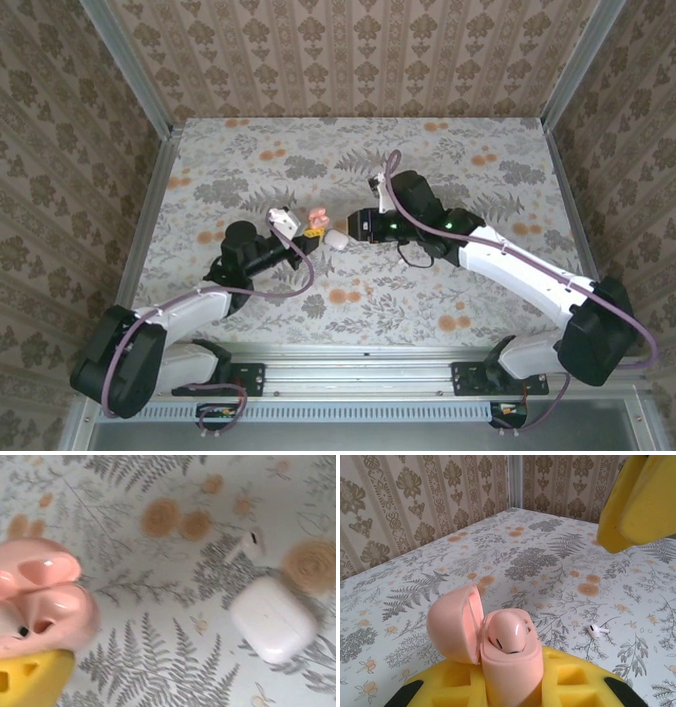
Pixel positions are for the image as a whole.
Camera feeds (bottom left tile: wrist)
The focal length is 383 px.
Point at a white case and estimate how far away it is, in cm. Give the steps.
Location: (276, 617)
Endpoints: (242, 590), (302, 650)
Size in pixels = sqrt((302 - 242)^2 + (650 - 590)^2) = 85 px
Real size ≈ 5.8 cm
Depth = focal length * real size / size in pixels = 383 * 5.8 / 85 = 26.1 cm
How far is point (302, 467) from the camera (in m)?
0.292
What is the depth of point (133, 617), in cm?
35.2
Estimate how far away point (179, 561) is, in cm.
33.7
